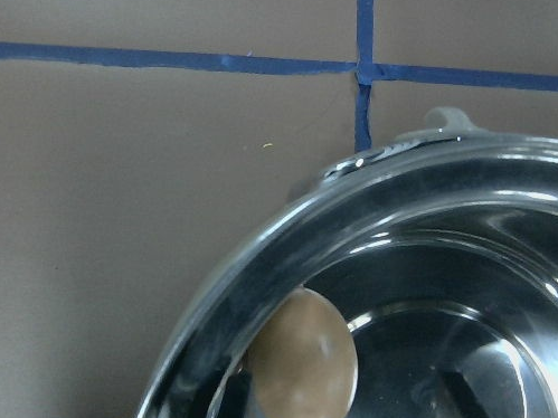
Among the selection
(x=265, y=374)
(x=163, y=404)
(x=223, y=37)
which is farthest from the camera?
(x=223, y=37)

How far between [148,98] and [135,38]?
1.32 inches

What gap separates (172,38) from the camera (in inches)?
11.13

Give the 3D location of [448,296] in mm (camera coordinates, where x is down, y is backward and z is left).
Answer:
(46, -266, -89)

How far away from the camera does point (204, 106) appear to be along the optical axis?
11.05 inches

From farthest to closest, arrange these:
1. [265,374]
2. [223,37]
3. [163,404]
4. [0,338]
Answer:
[223,37]
[0,338]
[265,374]
[163,404]

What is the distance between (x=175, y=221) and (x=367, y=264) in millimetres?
102

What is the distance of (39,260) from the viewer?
265mm

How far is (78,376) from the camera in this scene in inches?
10.27

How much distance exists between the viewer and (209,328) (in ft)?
0.467

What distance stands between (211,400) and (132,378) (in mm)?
137

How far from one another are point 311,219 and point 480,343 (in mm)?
171

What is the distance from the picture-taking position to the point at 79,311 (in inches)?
10.41

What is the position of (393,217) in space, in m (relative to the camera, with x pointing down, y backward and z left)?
(0.003, -0.156, -0.035)

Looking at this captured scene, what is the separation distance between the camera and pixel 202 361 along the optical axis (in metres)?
0.144

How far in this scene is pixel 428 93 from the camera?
293 millimetres

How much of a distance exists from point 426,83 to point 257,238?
19.1 cm

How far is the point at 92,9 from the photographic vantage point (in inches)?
11.06

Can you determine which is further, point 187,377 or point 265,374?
point 265,374

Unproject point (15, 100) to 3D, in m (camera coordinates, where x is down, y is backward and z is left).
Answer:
(-0.056, -0.273, 0.135)

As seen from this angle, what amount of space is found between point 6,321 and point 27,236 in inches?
1.68

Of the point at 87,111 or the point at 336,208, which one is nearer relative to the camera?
the point at 336,208
